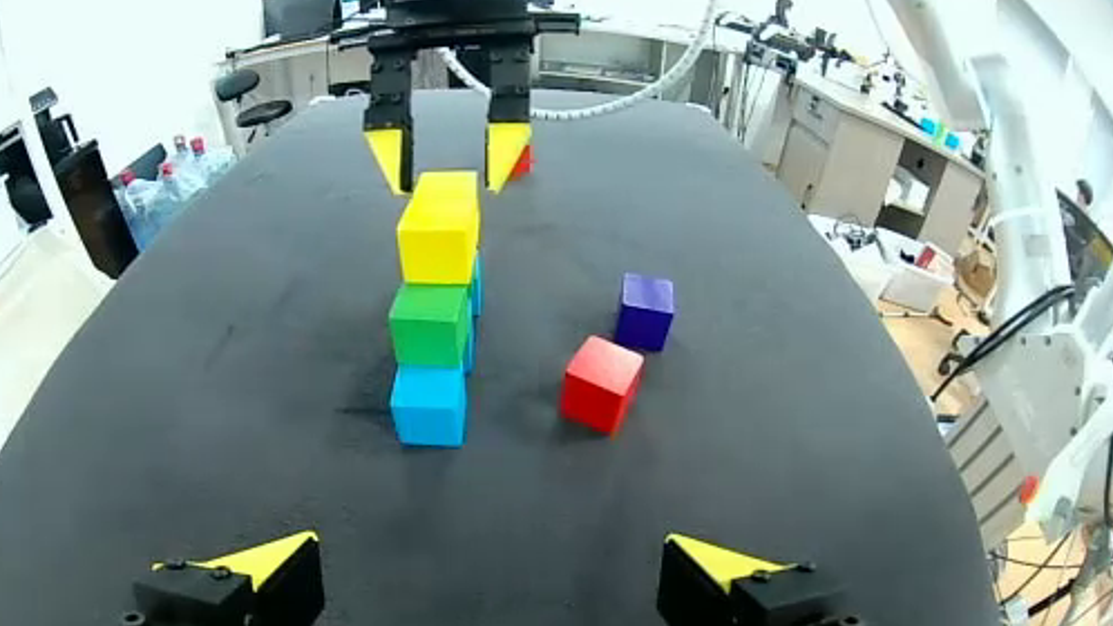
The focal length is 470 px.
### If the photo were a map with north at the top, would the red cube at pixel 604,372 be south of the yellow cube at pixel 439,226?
yes

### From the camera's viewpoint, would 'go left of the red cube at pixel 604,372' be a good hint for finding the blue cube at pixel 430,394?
yes

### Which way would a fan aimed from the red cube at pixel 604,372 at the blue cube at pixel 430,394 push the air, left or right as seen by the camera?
left

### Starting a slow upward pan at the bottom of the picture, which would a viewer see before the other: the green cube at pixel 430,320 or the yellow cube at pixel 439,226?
the green cube

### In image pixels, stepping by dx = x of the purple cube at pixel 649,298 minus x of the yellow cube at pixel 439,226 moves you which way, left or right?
right

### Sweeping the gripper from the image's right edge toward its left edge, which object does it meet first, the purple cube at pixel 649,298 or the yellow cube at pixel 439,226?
the purple cube

